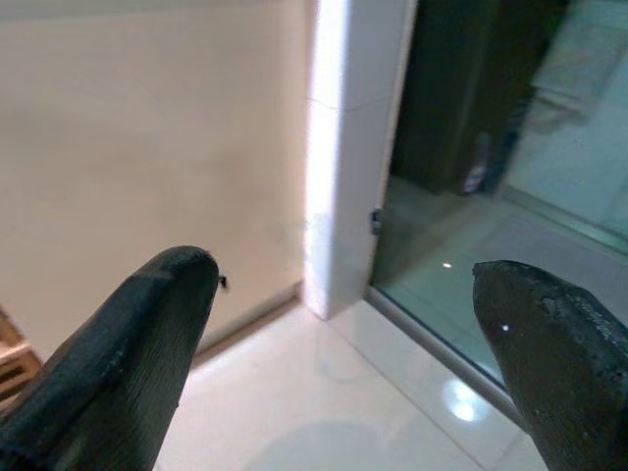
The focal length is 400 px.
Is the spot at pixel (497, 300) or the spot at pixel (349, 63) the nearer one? the spot at pixel (497, 300)
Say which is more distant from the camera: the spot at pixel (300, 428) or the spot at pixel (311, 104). the spot at pixel (300, 428)
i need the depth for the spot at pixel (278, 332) 36.3 inches
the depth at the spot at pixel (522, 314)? 3.1 inches
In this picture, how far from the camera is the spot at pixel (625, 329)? 2.6 inches
